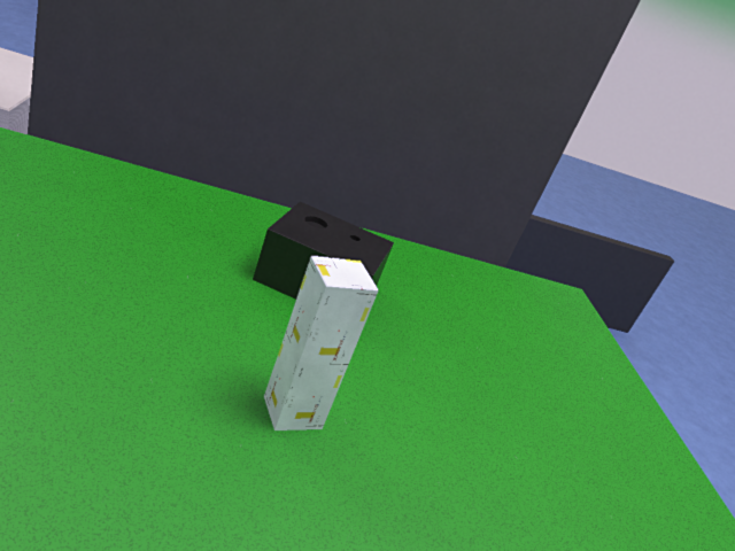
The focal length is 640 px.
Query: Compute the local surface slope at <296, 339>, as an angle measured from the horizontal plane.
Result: about 90°
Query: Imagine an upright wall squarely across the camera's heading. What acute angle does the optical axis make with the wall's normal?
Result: about 28°
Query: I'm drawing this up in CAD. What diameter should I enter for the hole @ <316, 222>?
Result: about 0.03 m
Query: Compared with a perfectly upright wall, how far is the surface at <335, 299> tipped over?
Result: about 0°
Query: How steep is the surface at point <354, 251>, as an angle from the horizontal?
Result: about 0°
